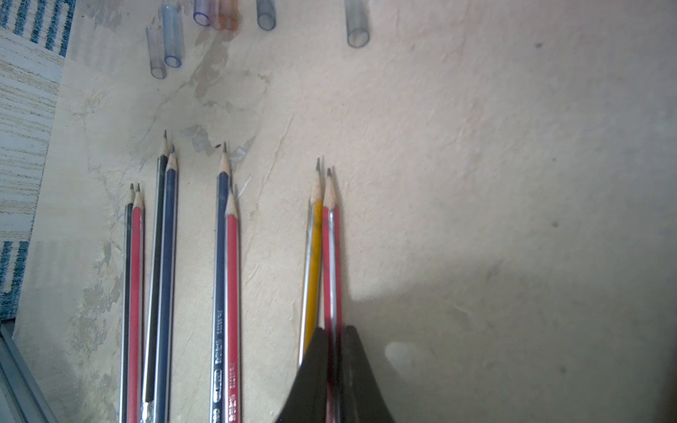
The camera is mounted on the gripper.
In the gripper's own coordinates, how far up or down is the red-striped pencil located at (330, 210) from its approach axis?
4 cm up
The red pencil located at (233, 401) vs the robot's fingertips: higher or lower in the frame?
Lower
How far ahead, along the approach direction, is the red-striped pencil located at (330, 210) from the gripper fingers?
Around 3 cm
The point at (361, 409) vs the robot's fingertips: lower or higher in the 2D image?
Lower
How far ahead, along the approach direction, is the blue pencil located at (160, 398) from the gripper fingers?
Around 2 cm
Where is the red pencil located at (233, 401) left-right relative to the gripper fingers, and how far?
5 cm to the left
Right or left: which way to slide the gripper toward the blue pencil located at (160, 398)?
Left
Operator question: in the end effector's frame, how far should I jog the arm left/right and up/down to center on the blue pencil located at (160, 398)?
11 cm to the left / 7 cm down
